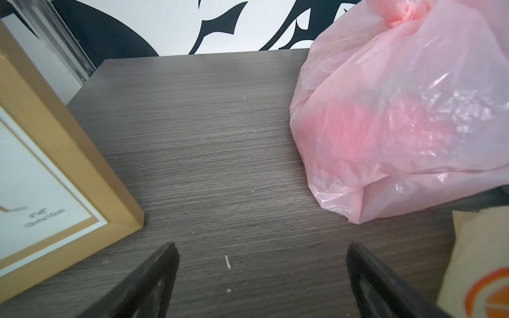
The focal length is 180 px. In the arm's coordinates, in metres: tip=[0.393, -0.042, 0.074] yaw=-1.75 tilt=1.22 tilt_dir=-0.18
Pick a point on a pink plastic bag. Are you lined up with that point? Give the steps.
Pink plastic bag: at (400, 105)
Going straight down, the gripper lands at: (257, 278)
Error right in the picture ≈ 0.087 m
Error up in the picture ≈ 0.066 m
Picture right, in the arm's axes = (cos(yaw), sin(yaw)) = (cos(-1.75), sin(-1.75)) = (-0.178, -0.984)
Picture up, in the arm's axes = (-sin(yaw), cos(yaw)) = (0.984, -0.178)
Move = error right × picture right + error up × picture up = 0.087 × (-0.178, -0.984) + 0.066 × (0.984, -0.178) = (0.049, -0.097) m
New position = tip + move = (0.393, -0.042) + (0.049, -0.097) = (0.442, -0.139) m
Distance to move = √(0.049² + (-0.097)²) = 0.109 m
Lined up (within 0.02 m)? 0.109 ≥ 0.02, so no
